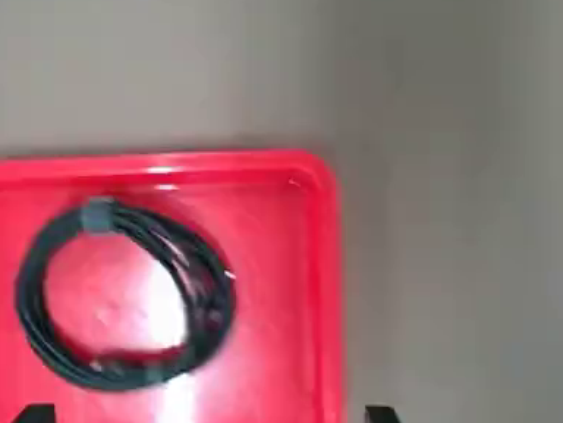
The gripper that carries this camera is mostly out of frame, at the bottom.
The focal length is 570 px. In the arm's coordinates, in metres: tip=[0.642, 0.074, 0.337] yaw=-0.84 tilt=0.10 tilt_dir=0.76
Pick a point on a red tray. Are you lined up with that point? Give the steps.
Red tray: at (260, 411)
Spot straight below the gripper: (242, 281)
Error right in the picture ≈ 0.014 m
Error up in the picture ≈ -0.113 m
Picture right, in the arm's axes = (cos(yaw), sin(yaw)) = (cos(-0.84), sin(-0.84)) = (0.667, -0.745)
Picture up, in the arm's axes = (-sin(yaw), cos(yaw)) = (0.745, 0.667)
Move = error right × picture right + error up × picture up = 0.014 × (0.667, -0.745) + (-0.113) × (0.745, 0.667) = (-0.075, -0.086) m
Goal = tip + move = (0.642, 0.074) + (-0.075, -0.086) = (0.567, -0.012) m
Length of the move = √((-0.075)² + (-0.086)²) = 0.114 m
Lined up (within 0.02 m)? 0.114 ≥ 0.02, so no
